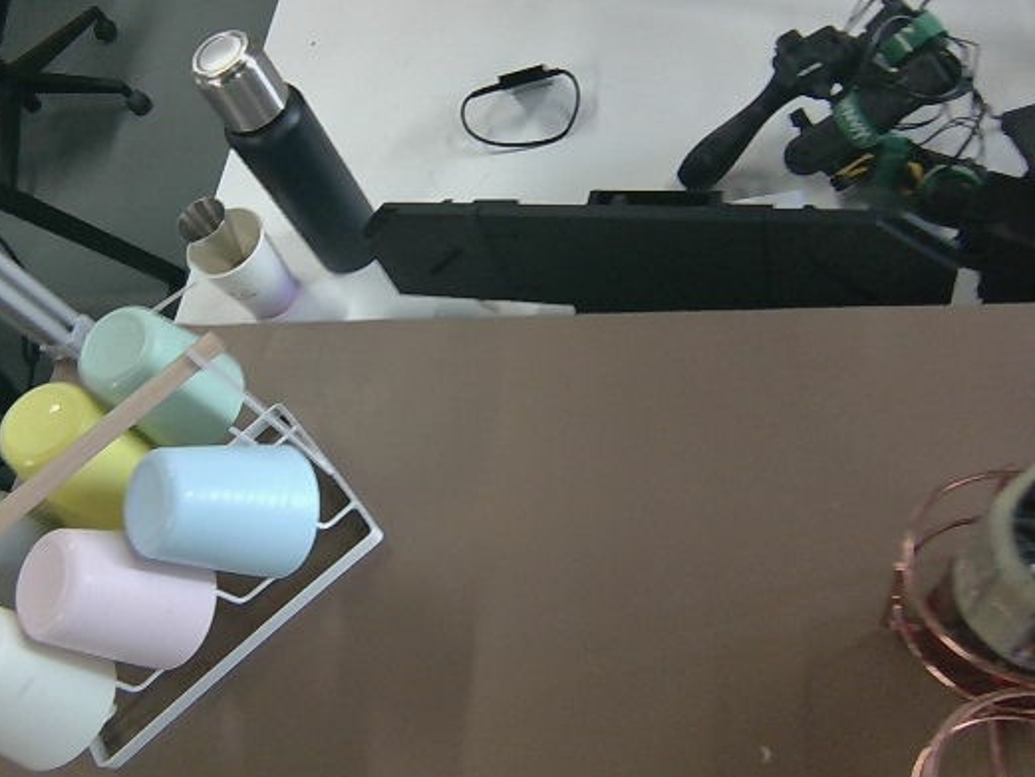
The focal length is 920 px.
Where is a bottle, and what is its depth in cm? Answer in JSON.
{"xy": [273, 128], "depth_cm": 74.3}
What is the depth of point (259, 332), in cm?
72.6
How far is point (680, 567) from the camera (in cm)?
52.2
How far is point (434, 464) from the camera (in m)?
0.61
